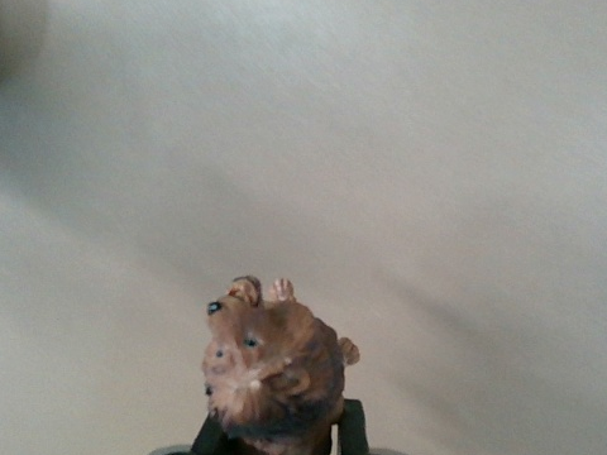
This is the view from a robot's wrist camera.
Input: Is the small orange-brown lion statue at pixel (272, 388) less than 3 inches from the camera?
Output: No
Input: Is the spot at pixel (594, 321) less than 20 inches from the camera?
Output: Yes
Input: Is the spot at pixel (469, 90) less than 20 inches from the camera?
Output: Yes
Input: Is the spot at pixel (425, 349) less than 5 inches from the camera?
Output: No
